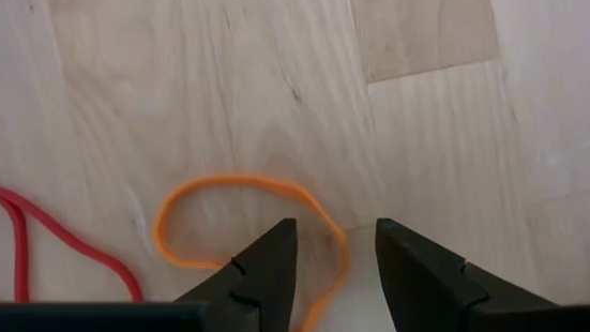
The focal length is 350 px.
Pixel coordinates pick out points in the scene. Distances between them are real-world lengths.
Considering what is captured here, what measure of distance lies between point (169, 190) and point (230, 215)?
21 millimetres

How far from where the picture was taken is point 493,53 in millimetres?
118

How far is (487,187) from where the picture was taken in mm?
118

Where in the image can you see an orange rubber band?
(199, 263)

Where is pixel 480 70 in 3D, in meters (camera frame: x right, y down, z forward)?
(0.064, -0.033, 0.118)

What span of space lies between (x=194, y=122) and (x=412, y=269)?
0.078 meters

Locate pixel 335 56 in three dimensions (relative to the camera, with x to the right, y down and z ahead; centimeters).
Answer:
(1.3, -3.6, 11.5)

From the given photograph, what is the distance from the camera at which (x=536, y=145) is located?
119 millimetres

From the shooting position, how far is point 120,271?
11.0 centimetres

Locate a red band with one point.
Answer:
(21,251)

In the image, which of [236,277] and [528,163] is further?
[528,163]

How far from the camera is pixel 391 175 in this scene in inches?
4.58

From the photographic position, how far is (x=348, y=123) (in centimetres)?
11.5

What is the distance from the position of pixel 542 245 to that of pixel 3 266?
0.179 meters

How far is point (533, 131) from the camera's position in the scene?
119 millimetres

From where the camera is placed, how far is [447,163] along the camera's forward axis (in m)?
0.117

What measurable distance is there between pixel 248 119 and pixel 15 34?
76 millimetres

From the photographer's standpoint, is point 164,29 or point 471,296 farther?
point 164,29
